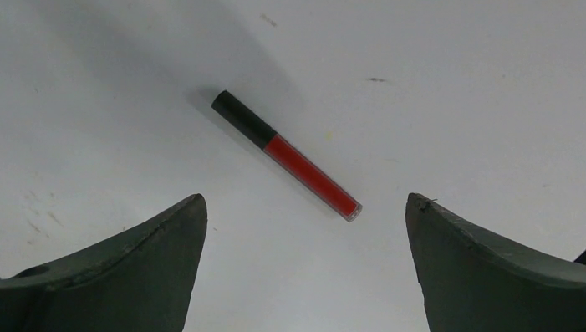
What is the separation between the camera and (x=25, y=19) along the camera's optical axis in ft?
0.686

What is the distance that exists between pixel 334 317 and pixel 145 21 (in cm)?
21.1

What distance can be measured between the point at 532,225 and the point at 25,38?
0.321 metres

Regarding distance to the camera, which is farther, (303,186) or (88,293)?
(303,186)

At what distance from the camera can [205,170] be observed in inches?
8.54

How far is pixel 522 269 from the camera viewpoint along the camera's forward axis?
0.231 feet

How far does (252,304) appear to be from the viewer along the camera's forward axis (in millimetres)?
228

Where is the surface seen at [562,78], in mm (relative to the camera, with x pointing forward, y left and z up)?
(202, -159, 52)

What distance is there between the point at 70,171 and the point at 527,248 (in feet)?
0.768

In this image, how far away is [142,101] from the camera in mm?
213

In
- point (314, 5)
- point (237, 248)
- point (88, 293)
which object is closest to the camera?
point (88, 293)

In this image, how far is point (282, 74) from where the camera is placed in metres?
0.207

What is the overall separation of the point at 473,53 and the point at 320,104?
93mm

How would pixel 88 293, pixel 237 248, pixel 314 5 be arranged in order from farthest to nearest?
1. pixel 237 248
2. pixel 314 5
3. pixel 88 293

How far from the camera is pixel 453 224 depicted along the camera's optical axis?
0.103 meters

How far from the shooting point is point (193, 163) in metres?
0.217

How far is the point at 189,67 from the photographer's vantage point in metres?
0.209

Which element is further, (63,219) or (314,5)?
(63,219)

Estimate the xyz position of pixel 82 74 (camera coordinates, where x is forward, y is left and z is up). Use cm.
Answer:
(21.2, 12.2, 5.3)

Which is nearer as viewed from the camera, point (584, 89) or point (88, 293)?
point (88, 293)

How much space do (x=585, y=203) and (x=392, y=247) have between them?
12.2cm

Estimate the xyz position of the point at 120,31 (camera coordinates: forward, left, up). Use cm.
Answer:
(20.8, 9.9, 7.7)

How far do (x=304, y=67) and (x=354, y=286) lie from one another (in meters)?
0.137
